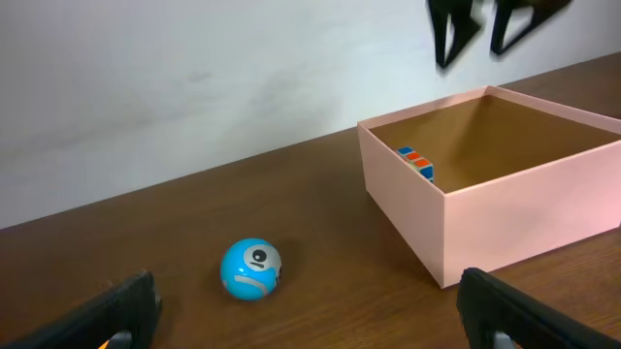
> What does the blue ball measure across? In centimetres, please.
5.6 cm
